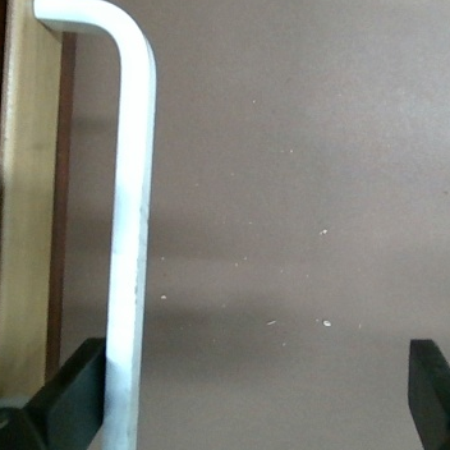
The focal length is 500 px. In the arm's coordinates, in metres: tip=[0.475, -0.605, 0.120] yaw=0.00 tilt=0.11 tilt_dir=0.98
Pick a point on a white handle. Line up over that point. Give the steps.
White handle: at (64, 12)
Going straight down, the gripper lands at: (264, 287)
Error right in the picture ≈ -0.050 m
Error up in the picture ≈ 0.108 m
Picture right, in the arm's axes = (cos(yaw), sin(yaw)) = (cos(0.00), sin(0.00)) = (1.000, 0.000)
Picture up, in the arm's axes = (-sin(yaw), cos(yaw)) = (0.000, 1.000)
Move = error right × picture right + error up × picture up = -0.050 × (1.000, 0.000) + 0.108 × (0.000, 1.000) = (-0.050, 0.108) m
New position = tip + move = (0.475, -0.605) + (-0.050, 0.108) = (0.425, -0.497) m
Distance to move = √((-0.050)² + 0.108²) = 0.119 m
Lined up to begin with (within 0.02 m)? 0.119 ≥ 0.02, so no
